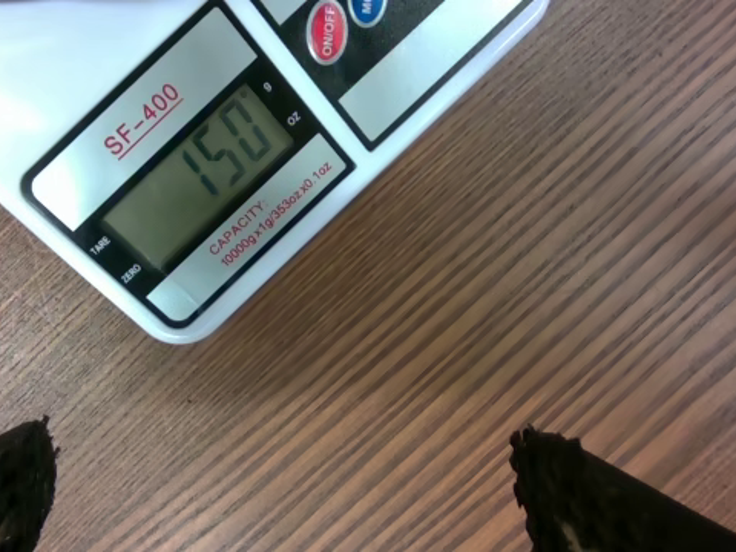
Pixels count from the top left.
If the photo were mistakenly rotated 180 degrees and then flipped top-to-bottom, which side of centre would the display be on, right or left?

Right

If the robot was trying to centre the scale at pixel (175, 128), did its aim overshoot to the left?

No

